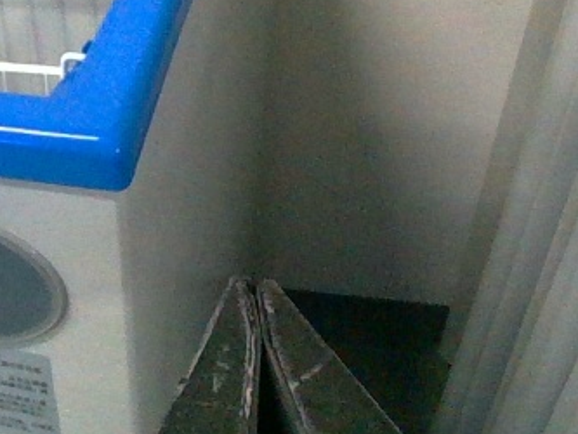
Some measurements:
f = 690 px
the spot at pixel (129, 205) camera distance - 26.5 cm
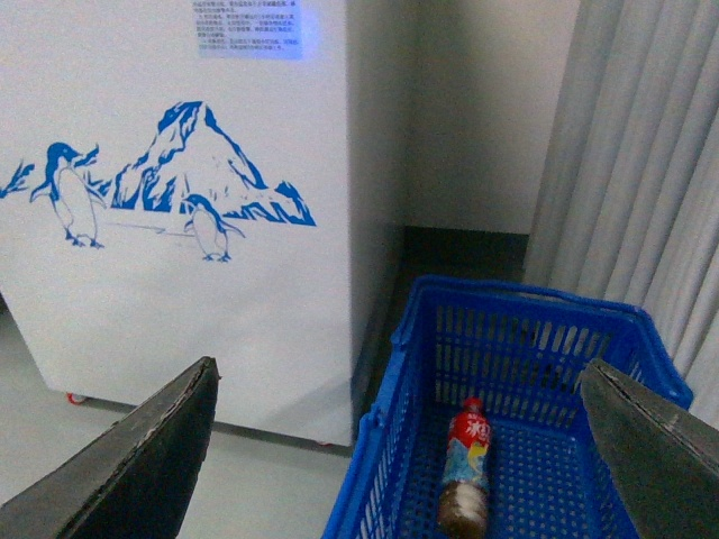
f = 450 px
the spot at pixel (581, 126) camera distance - 81.7 cm
